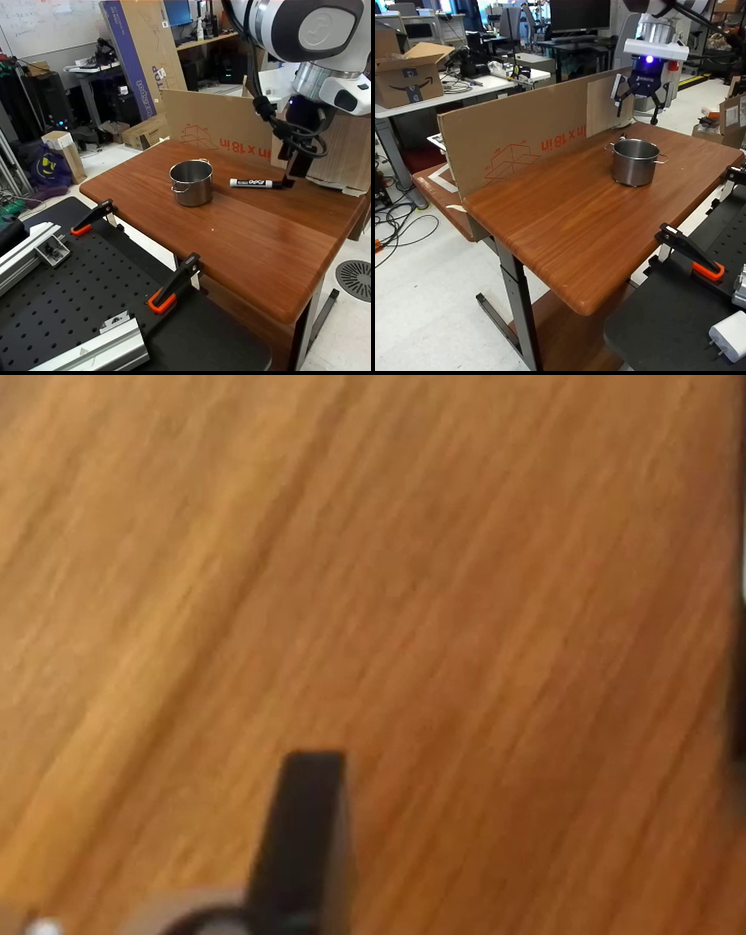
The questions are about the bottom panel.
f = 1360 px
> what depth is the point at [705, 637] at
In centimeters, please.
20.9 cm
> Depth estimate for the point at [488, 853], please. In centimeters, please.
21.2 cm
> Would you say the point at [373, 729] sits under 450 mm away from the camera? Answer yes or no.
yes
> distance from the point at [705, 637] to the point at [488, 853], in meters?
0.048 m
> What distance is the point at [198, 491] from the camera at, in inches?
8.1 in
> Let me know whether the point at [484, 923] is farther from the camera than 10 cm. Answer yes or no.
yes
